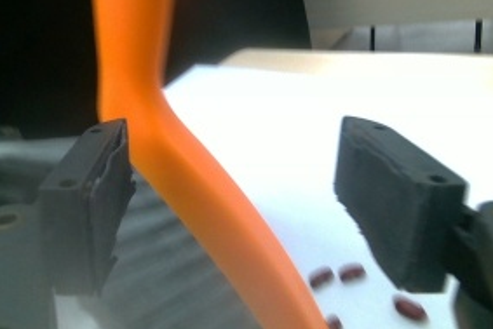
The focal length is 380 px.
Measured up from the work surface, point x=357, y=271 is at 0 mm.
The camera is 215 mm above the work surface.
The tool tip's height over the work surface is 156 mm.
